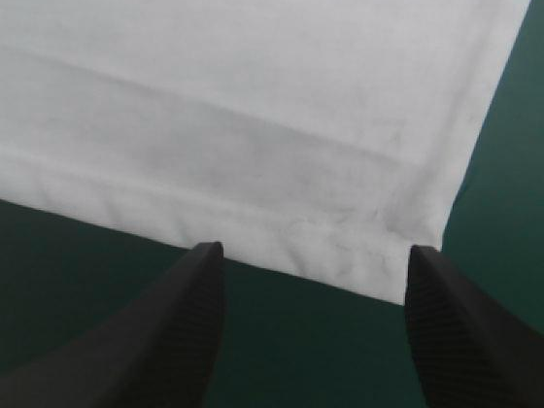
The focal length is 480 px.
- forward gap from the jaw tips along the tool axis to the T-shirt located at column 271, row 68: 5.7 cm
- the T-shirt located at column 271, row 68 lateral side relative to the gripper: Left
